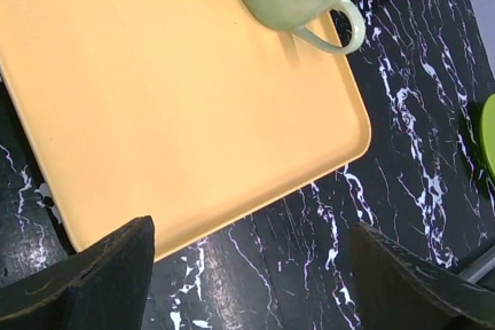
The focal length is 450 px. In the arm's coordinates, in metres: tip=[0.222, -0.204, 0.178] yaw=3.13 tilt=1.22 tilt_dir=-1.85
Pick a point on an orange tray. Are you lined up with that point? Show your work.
Orange tray: at (155, 88)
Where the gripper would land if lowered straight down: (94, 258)
Error right in the image ≈ 0.029 m
Error up in the image ≈ 0.123 m
Image right, in the arm's axes = (cos(yaw), sin(yaw)) = (cos(3.13), sin(3.13)) = (-1.000, 0.012)
Image up, in the arm's axes = (-sin(yaw), cos(yaw)) = (-0.012, -1.000)
Move = error right × image right + error up × image up = 0.029 × (-1.000, 0.012) + 0.123 × (-0.012, -1.000) = (-0.030, -0.123) m
Target = tip + move = (0.222, -0.204) + (-0.030, -0.123) = (0.192, -0.327) m
Distance to move = √((-0.030)² + (-0.123)²) = 0.127 m
Lined up (within 0.02 m)? 0.127 ≥ 0.02, so no
